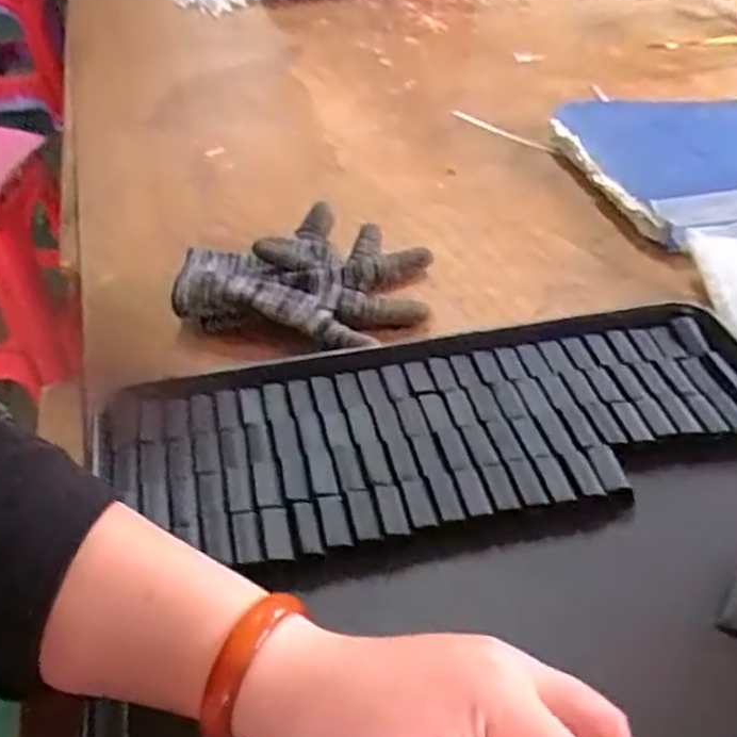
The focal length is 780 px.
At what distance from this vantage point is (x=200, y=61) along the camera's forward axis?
107.6cm

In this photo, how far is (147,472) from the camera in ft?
1.411

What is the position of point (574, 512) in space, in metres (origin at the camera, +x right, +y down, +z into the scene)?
(0.107, 0.075, 0.409)

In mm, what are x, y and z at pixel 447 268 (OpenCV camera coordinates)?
(61, -76, 605)

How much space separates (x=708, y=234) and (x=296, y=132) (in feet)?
1.470

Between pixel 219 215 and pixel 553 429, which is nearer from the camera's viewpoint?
pixel 553 429

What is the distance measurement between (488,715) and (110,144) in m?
0.771

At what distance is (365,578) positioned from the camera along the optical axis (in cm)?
38.7

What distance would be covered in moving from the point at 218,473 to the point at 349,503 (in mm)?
76

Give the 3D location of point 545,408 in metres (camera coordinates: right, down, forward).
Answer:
(0.103, 0.023, 0.460)

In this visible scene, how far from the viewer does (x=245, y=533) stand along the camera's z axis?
15.67 inches

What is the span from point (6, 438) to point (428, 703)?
21.7cm

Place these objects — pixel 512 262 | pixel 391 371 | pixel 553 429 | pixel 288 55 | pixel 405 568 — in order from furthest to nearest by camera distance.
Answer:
pixel 288 55, pixel 512 262, pixel 391 371, pixel 553 429, pixel 405 568

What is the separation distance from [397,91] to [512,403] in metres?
0.549

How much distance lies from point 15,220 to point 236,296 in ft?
4.154

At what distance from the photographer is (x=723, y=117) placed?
0.714 metres

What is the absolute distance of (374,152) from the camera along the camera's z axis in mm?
778

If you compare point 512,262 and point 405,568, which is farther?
point 512,262

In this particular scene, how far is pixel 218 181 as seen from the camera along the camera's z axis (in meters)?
0.750

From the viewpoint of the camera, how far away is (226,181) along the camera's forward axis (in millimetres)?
754

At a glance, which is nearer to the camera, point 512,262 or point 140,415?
point 140,415

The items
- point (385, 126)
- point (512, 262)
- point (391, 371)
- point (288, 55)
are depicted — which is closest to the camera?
point (391, 371)

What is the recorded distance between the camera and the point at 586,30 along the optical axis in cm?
112.8
